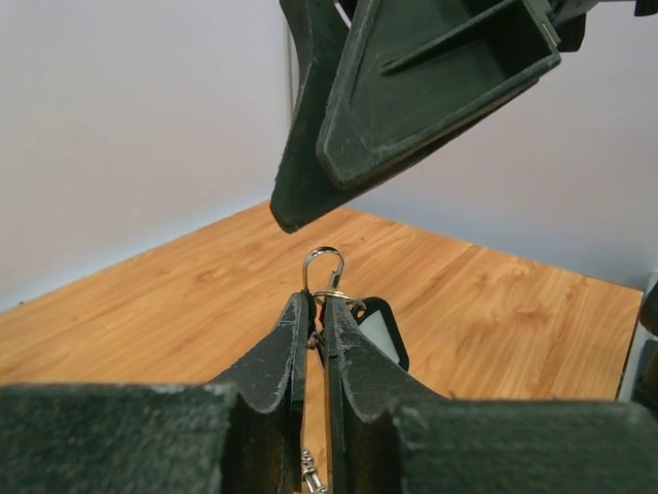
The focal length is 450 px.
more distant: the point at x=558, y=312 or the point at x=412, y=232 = point at x=412, y=232
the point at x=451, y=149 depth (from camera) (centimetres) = 83
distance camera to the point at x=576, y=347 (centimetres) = 55
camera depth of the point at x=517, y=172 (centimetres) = 77
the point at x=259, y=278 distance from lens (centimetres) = 70
